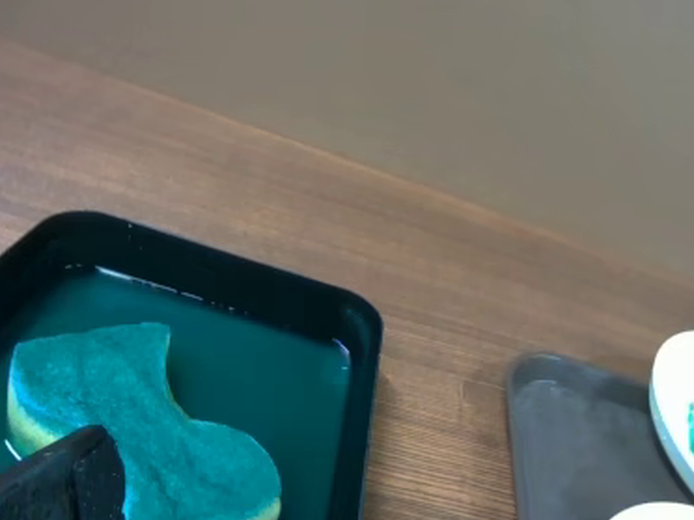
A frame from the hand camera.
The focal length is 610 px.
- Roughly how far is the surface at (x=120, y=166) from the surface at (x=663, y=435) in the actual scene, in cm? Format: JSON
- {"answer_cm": 41.9}
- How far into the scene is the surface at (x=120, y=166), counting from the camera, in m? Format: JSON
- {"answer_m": 0.471}
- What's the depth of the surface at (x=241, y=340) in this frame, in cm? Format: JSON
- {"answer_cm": 34.9}
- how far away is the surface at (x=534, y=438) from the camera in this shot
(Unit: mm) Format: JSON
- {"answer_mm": 352}
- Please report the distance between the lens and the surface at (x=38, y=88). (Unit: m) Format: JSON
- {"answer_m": 0.530}
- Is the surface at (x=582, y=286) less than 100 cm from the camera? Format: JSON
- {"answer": true}
